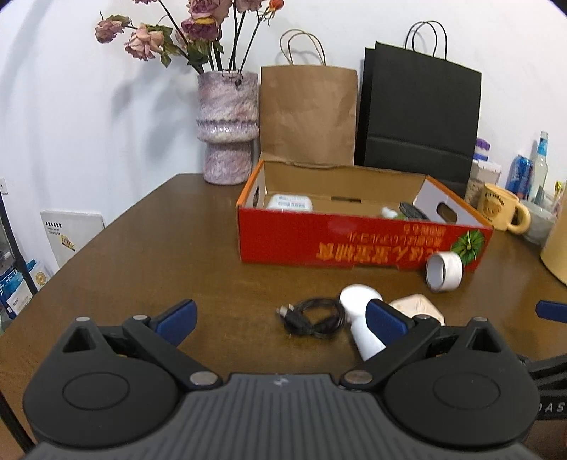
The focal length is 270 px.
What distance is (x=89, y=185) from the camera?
0.706 meters

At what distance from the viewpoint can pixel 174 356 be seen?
67mm

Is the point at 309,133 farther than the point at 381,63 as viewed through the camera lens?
Yes

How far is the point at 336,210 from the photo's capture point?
45.7cm

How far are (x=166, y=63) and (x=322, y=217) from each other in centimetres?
42.4

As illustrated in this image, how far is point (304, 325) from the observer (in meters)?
0.210

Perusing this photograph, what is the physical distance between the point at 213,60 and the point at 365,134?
352mm

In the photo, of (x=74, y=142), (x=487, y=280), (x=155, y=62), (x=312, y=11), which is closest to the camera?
(x=487, y=280)

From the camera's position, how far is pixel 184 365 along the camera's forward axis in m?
0.064

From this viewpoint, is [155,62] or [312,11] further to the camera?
[155,62]

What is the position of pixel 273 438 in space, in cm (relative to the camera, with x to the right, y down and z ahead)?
(-0.2, 3.9, 4.0)

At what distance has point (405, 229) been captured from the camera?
0.896 feet

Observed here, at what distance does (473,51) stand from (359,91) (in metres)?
0.363

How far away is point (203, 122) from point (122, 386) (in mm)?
521

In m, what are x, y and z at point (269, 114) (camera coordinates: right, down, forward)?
(-0.028, -0.264, 0.532)

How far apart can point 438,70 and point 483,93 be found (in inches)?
9.20

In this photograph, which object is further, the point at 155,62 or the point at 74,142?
the point at 74,142

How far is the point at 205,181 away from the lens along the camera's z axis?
57.4 centimetres

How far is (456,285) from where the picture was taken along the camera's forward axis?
25.1cm

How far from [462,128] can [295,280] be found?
18.89 inches

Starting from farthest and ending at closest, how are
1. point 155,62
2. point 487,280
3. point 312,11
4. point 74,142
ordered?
1. point 74,142
2. point 155,62
3. point 312,11
4. point 487,280

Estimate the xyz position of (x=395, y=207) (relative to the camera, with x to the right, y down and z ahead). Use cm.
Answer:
(22.2, -5.7, 48.8)

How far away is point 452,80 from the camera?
1.277ft
